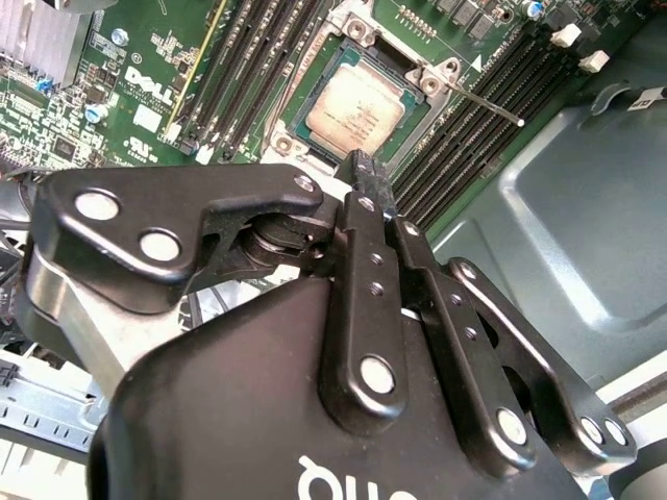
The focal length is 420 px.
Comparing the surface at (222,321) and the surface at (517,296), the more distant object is the surface at (517,296).
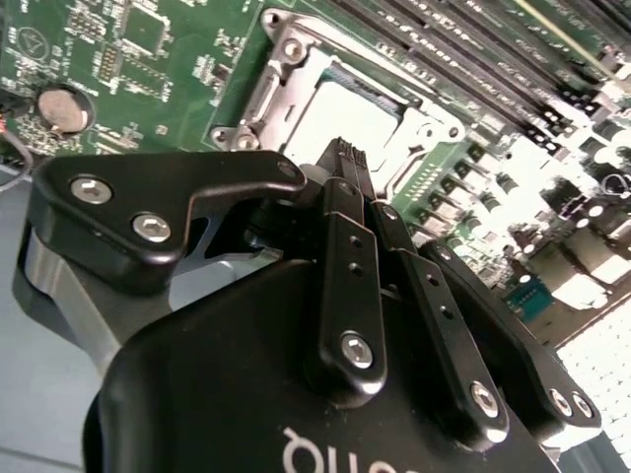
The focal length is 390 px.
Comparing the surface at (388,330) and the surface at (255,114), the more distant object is the surface at (255,114).
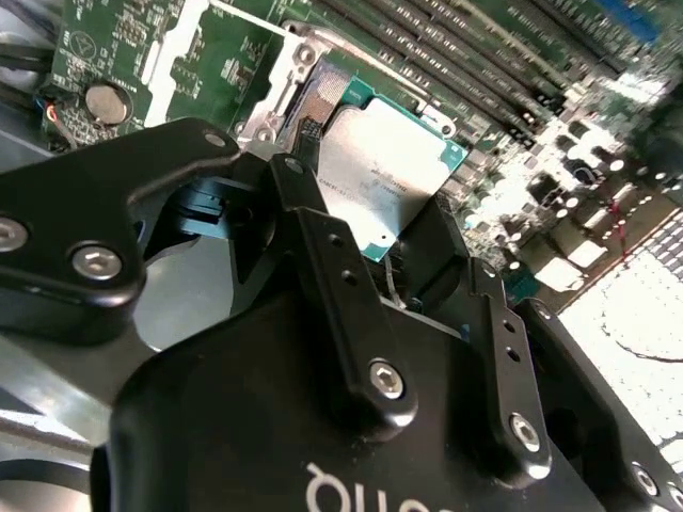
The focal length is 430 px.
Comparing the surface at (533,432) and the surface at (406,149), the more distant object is the surface at (406,149).
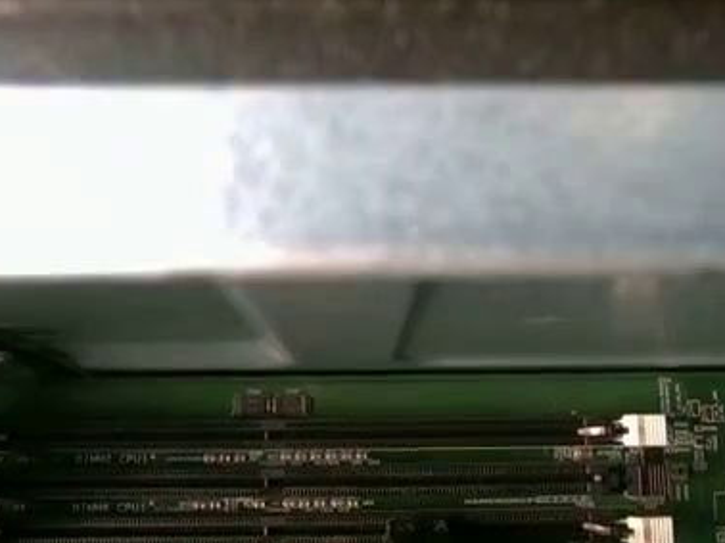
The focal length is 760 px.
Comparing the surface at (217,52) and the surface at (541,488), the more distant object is the surface at (541,488).
